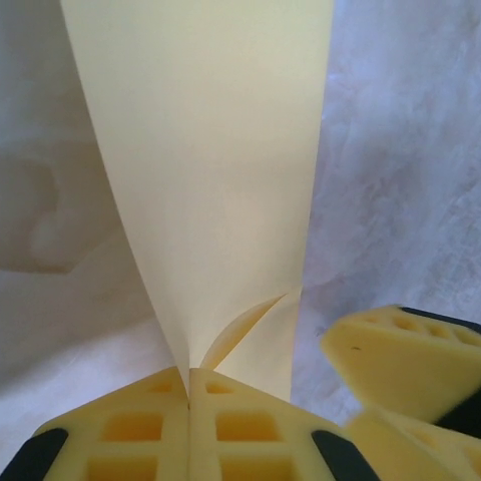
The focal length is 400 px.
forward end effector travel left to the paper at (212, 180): 3.4 centimeters
